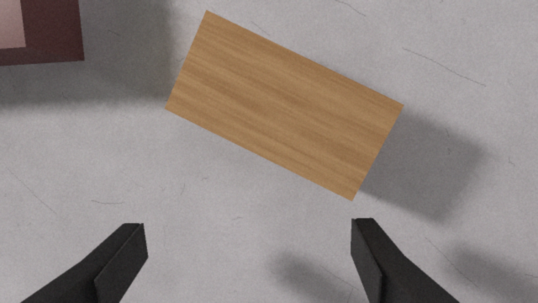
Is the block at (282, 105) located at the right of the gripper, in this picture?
Yes.
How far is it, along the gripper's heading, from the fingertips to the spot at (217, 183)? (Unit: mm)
30 mm.
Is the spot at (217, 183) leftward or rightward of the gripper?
Left.
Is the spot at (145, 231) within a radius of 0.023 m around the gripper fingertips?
No.
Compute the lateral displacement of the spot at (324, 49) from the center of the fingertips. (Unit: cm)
Right: 2.6 cm.
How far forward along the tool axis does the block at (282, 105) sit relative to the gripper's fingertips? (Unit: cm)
0.8 cm.
